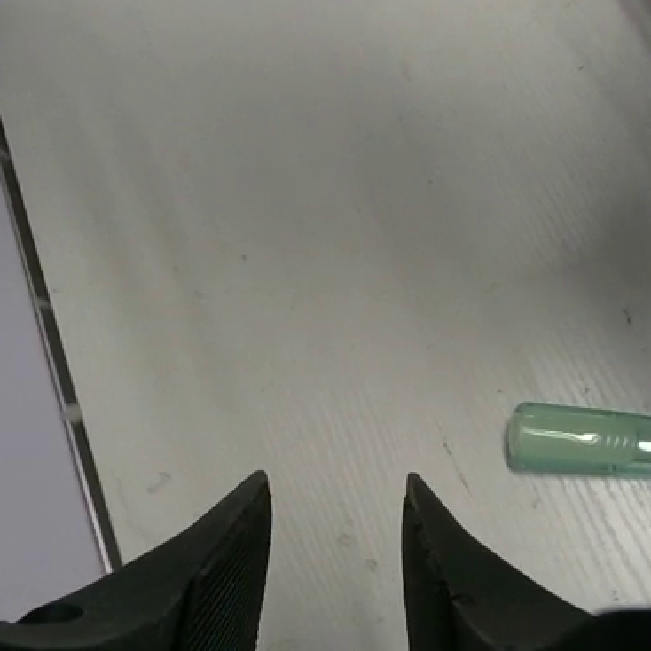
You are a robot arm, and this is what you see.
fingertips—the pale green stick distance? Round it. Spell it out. Sixteen centimetres
